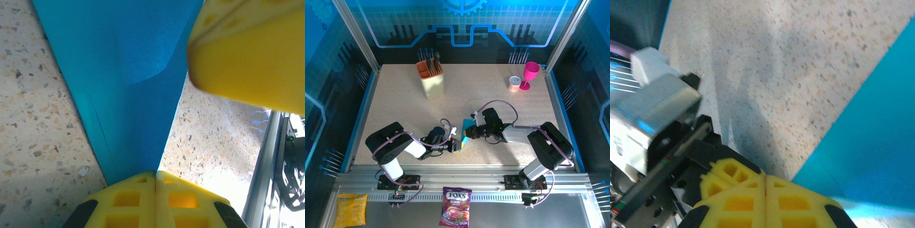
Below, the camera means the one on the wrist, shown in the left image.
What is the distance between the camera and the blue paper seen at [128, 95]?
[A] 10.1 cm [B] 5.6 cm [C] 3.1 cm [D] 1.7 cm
[A] 10.1 cm
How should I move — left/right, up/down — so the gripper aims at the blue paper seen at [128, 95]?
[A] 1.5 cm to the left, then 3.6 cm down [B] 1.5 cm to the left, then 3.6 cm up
[B] 1.5 cm to the left, then 3.6 cm up
